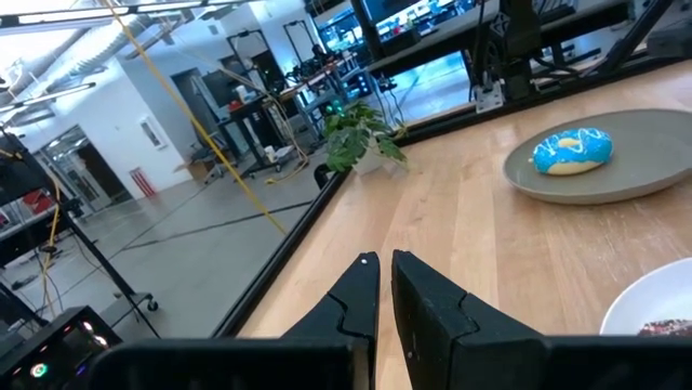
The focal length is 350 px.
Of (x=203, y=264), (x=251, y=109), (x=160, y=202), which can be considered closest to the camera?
(x=203, y=264)

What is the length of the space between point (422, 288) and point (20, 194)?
2766mm

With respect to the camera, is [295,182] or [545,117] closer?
[545,117]

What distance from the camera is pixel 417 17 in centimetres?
123.1

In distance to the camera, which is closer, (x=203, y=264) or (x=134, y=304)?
(x=134, y=304)

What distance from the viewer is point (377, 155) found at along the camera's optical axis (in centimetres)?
68.3

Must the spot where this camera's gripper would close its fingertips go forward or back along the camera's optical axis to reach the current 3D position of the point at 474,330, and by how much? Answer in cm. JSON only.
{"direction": "back", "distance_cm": 5.1}

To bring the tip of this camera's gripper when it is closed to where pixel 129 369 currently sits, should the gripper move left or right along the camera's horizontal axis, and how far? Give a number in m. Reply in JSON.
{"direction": "left", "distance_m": 0.032}

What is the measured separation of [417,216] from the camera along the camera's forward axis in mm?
490

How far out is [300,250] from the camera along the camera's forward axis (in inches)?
21.98

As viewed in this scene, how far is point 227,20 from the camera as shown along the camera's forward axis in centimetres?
486.0

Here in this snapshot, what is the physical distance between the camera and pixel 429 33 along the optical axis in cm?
125.6

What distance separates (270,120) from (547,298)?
4.656 meters

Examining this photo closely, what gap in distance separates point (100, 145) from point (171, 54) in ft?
5.519

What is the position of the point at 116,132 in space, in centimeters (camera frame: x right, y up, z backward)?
(-337.5, 95.1, -503.3)

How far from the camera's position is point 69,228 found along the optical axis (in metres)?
2.239

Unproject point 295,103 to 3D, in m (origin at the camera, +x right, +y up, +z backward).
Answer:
(-0.673, 1.199, -4.428)

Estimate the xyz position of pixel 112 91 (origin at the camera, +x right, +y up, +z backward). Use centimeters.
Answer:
(-333.9, 151.0, -490.5)

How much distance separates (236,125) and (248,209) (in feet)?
5.228

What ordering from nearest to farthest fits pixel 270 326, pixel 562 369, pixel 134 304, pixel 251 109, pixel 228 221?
pixel 562 369, pixel 270 326, pixel 134 304, pixel 228 221, pixel 251 109

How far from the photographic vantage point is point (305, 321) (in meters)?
0.063

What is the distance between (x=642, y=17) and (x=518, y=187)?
1.478ft

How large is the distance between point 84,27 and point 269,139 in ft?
8.533

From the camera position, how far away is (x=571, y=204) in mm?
363

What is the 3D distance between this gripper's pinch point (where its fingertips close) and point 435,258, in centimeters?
30.1

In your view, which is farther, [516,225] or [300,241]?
[300,241]

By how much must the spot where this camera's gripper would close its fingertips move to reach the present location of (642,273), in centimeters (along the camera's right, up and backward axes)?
(21.6, -3.9, -15.6)
